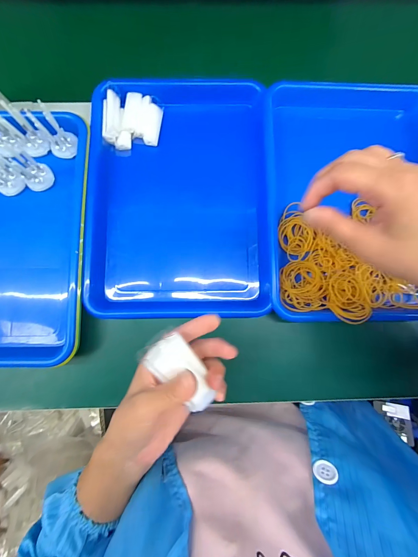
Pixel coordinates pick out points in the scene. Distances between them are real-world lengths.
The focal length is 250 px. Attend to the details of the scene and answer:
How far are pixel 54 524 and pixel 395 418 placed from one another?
62.6 cm

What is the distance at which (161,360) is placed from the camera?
0.211 metres

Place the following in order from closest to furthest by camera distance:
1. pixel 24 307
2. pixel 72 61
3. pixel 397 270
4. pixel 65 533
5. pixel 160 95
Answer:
pixel 397 270 < pixel 65 533 < pixel 24 307 < pixel 160 95 < pixel 72 61

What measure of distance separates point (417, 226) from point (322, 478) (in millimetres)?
219

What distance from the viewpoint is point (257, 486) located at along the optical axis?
0.223 m

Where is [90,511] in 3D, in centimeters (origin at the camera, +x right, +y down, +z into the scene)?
(-11.6, 22.9, 24.7)

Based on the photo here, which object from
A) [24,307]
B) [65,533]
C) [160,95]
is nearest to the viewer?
[65,533]

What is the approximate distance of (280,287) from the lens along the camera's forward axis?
1.073ft

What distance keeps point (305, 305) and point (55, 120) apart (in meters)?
0.401

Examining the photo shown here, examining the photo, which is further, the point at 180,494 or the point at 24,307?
the point at 24,307

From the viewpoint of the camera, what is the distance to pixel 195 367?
224 millimetres

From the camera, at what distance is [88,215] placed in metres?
0.322

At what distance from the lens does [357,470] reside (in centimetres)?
22.4

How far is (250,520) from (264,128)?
43.1 centimetres

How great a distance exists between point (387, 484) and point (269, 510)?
10.8 cm

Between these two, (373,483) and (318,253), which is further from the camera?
(318,253)

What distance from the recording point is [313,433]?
269 millimetres

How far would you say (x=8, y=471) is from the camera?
2.150 ft

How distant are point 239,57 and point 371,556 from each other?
0.980m

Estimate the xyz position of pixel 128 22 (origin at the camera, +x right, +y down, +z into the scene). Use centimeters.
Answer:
(-20.7, -66.3, 62.9)

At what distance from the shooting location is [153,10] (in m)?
0.613

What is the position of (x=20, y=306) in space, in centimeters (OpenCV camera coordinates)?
(-24.2, 3.6, 32.0)

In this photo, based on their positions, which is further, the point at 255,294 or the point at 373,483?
the point at 255,294
